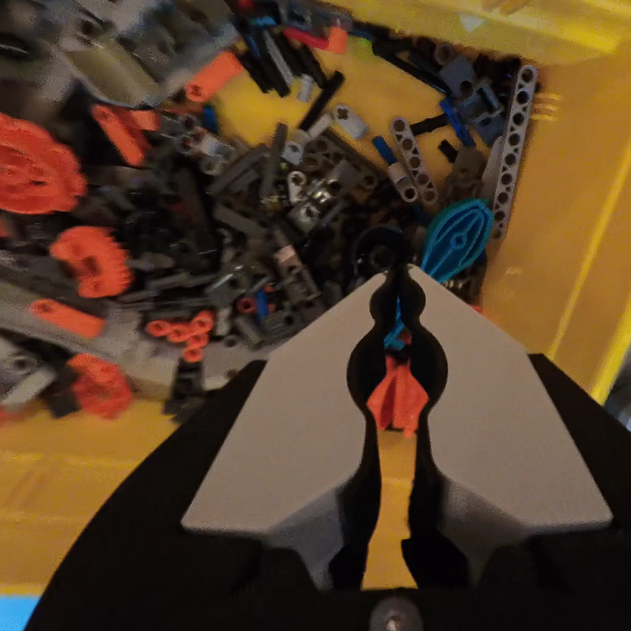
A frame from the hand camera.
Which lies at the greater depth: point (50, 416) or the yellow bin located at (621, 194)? Point (50, 416).
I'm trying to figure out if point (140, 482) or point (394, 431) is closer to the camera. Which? Point (140, 482).
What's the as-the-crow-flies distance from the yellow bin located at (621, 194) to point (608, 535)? ~11.3 centimeters.
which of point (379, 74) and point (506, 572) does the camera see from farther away Point (379, 74).
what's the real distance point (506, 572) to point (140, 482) ~5.6 centimeters.
